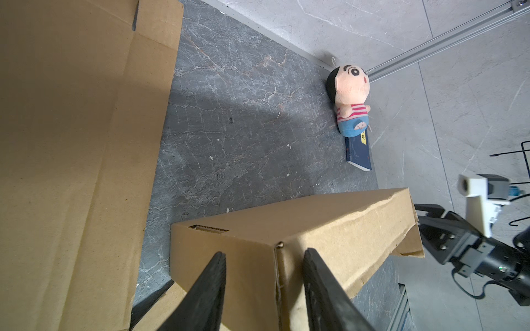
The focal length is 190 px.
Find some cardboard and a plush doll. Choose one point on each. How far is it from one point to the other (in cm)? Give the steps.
Cardboard: pixel (87, 75), depth ~ 17.3 cm
Plush doll: pixel (348, 83), depth ~ 44.2 cm
Offset across the image ~ 37.8 cm
Depth offset = 44.2 - 17.3 = 26.9 cm
Straight-line distance = sqrt(offset across the image**2 + depth offset**2) = sqrt(37.8**2 + 26.9**2) = 46.4 cm
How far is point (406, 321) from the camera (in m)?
0.617
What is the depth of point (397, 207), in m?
0.219
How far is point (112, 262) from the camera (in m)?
0.162
